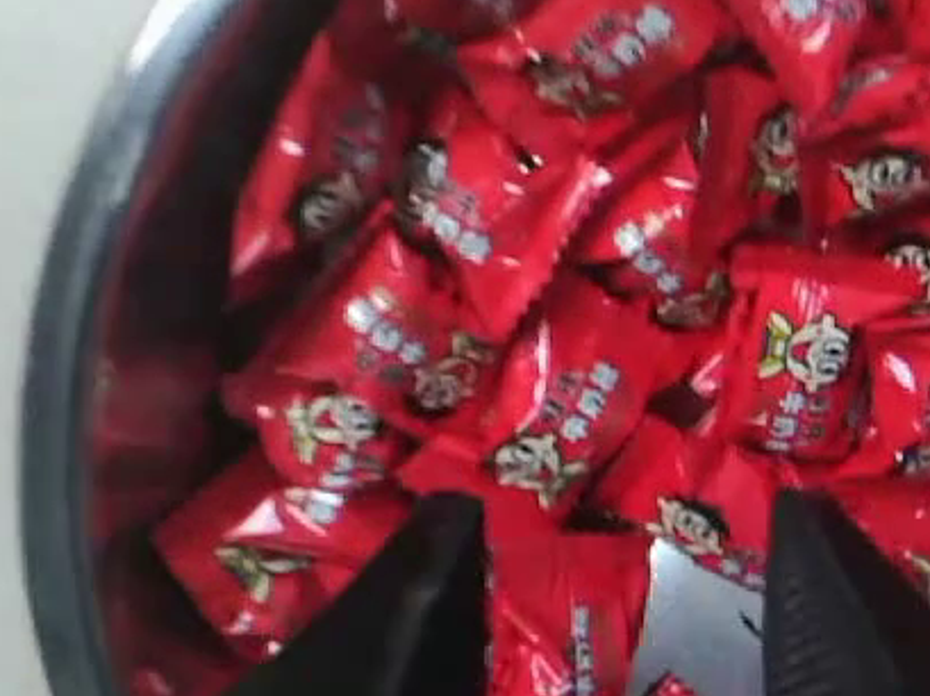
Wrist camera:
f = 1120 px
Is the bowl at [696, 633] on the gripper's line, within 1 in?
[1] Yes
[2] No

[2]

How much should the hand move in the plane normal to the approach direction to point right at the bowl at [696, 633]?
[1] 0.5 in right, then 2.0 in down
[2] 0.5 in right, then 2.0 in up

[1]

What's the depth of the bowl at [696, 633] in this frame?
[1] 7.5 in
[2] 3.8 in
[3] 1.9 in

[1]

